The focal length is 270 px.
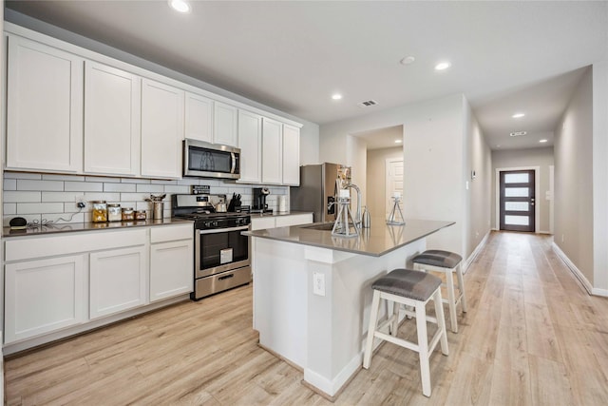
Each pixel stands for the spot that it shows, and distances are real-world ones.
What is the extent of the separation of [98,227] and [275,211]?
270 centimetres

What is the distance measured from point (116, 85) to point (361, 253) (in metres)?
2.74

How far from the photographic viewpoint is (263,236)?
5.85 ft

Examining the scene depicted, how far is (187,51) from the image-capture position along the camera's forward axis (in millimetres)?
2820

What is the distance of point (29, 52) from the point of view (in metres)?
2.07

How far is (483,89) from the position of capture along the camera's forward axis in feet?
12.4

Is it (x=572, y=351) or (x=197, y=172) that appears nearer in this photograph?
(x=572, y=351)

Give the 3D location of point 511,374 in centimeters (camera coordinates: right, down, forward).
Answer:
(134, 111, 174)

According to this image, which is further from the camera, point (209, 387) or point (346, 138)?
point (346, 138)

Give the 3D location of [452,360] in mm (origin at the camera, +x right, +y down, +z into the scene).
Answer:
(1037, 1100, 1882)

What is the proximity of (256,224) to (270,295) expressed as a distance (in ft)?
5.65

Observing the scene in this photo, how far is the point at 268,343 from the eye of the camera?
203 cm

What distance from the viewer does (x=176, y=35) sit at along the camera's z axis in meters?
2.53

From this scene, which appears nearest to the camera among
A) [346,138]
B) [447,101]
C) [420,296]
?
[420,296]

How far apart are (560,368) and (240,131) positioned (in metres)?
3.85

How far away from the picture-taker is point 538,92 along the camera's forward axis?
392cm

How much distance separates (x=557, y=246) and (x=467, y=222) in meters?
2.96

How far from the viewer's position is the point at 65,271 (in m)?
2.08

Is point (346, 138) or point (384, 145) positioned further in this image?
point (384, 145)

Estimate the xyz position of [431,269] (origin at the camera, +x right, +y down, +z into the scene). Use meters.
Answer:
(1.15, 0.60, 2.42)

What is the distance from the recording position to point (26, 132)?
6.80 ft

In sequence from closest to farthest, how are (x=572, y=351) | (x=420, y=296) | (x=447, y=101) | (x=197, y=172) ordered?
(x=420, y=296), (x=572, y=351), (x=197, y=172), (x=447, y=101)

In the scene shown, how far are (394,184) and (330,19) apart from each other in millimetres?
4929
